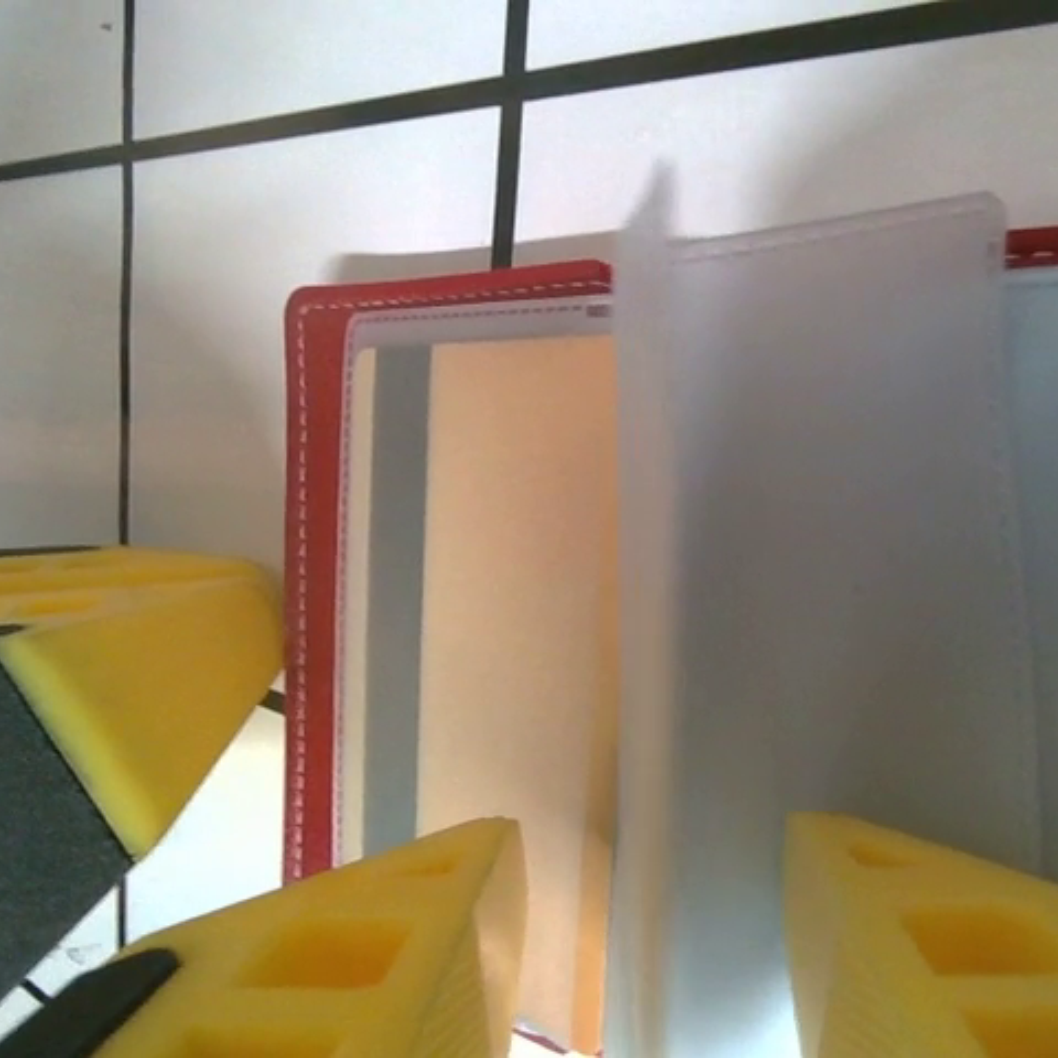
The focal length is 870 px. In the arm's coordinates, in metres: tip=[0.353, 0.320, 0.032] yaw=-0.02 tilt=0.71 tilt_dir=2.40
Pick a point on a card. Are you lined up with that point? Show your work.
Card: pixel (503, 662)
Spot straight below the gripper: (697, 832)
Gap right in the picture ≈ -0.027 m
Gap up in the picture ≈ 0.017 m
Picture right, in the arm's axes = (cos(yaw), sin(yaw)) = (cos(-0.02), sin(-0.02)) = (1.000, -0.020)
Picture up, in the arm's axes = (-sin(yaw), cos(yaw)) = (0.020, 1.000)
Move = gap right × picture right + gap up × picture up = -0.027 × (1.000, -0.020) + 0.017 × (0.020, 1.000) = (-0.027, 0.018) m
Target = tip + move = (0.353, 0.320) + (-0.027, 0.018) = (0.326, 0.338) m
Distance to move = √((-0.027)² + 0.018²) = 0.032 m
Lined up (within 0.02 m)? 0.032 ≥ 0.02, so no
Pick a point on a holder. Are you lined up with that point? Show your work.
Holder: pixel (318, 549)
Spot straight below the gripper: (697, 832)
Gap right in the picture ≈ -0.066 m
Gap up in the picture ≈ 0.033 m
Picture right, in the arm's axes = (cos(yaw), sin(yaw)) = (cos(-0.02), sin(-0.02)) = (1.000, -0.020)
Picture up, in the arm's axes = (-sin(yaw), cos(yaw)) = (0.020, 1.000)
Move = gap right × picture right + gap up × picture up = -0.066 × (1.000, -0.020) + 0.033 × (0.020, 1.000) = (-0.065, 0.034) m
Target = tip + move = (0.353, 0.320) + (-0.065, 0.034) = (0.288, 0.354) m
Distance to move = √((-0.065)² + 0.034²) = 0.073 m
Lined up (within 0.02 m)? 0.073 ≥ 0.02, so no
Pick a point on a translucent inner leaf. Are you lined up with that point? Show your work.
Translucent inner leaf: pixel (812, 510)
Spot straight below the gripper: (697, 832)
Gap right in the picture ≈ 0.013 m
Gap up in the picture ≈ 0.036 m
Picture right, in the arm's axes = (cos(yaw), sin(yaw)) = (cos(-0.02), sin(-0.02)) = (1.000, -0.020)
Picture up, in the arm's axes = (-sin(yaw), cos(yaw)) = (0.020, 1.000)
Move = gap right × picture right + gap up × picture up = 0.013 × (1.000, -0.020) + 0.036 × (0.020, 1.000) = (0.014, 0.036) m
Target = tip + move = (0.353, 0.320) + (0.014, 0.036) = (0.367, 0.356) m
Distance to move = √(0.014² + 0.036²) = 0.039 m
Lined up (within 0.02 m)? 0.039 ≥ 0.02, so no
